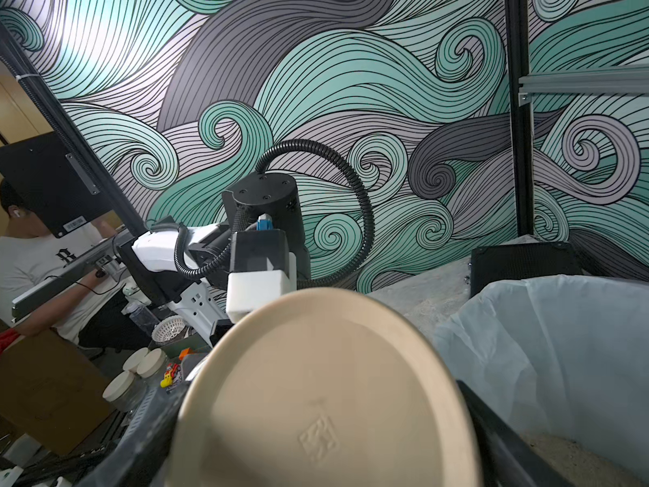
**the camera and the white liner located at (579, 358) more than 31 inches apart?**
nope

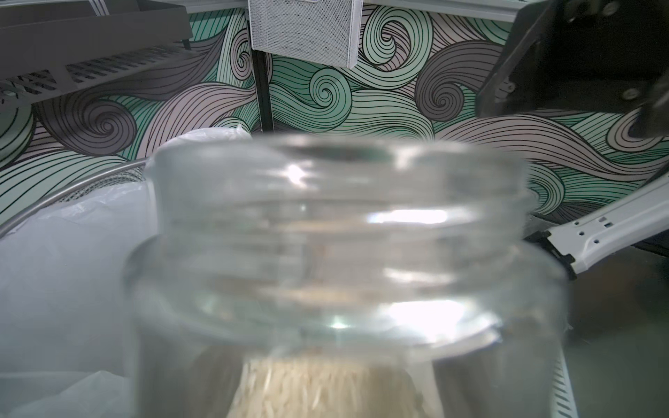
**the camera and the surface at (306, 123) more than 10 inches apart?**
yep

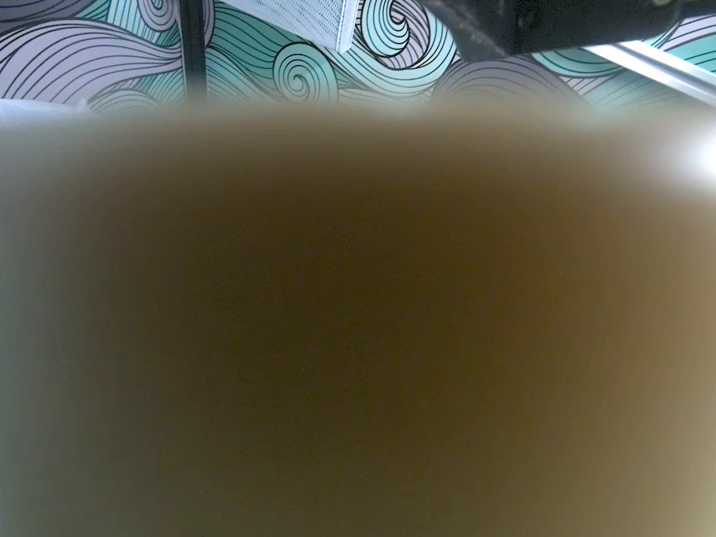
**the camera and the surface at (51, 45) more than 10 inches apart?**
yep

